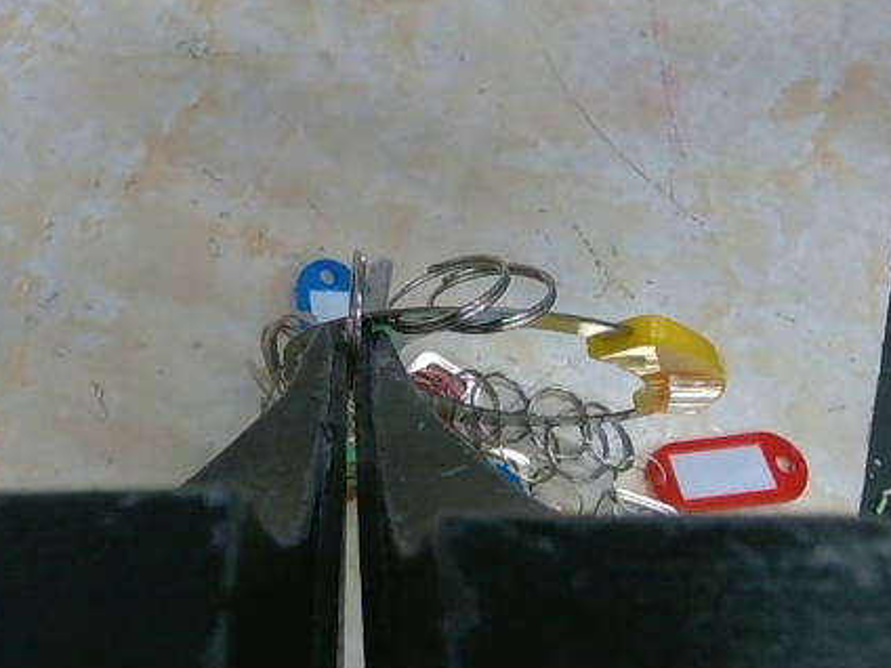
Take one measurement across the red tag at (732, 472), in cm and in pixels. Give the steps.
Actual size ≈ 5.0 cm
Edges: (649, 482), (806, 464)
Apparent size = √((806 − 649)² + (482 − 464)²) = 158 px
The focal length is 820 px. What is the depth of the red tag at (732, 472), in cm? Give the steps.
Distance from the camera = focal length × actual size / apparent size = 820 × 5.0 / 158 = 25.9 cm
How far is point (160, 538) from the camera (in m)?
0.033
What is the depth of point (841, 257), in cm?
28.5
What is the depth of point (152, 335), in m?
0.267
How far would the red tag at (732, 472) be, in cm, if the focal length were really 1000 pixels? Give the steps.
Distance from the camera = focal length × actual size / apparent size = 1000 × 5.0 / 158 = 31.6 cm
